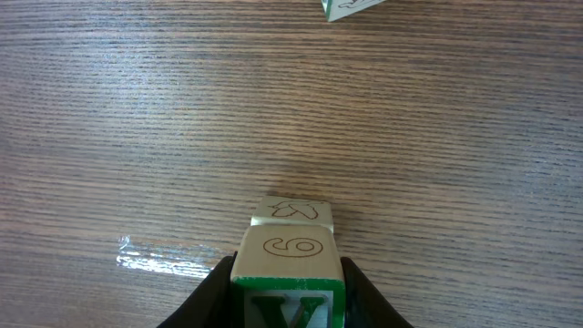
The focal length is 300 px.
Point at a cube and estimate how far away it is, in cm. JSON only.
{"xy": [288, 288], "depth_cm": 7.8}
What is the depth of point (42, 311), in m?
0.161
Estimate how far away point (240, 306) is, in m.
0.079
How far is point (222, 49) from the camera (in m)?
0.128
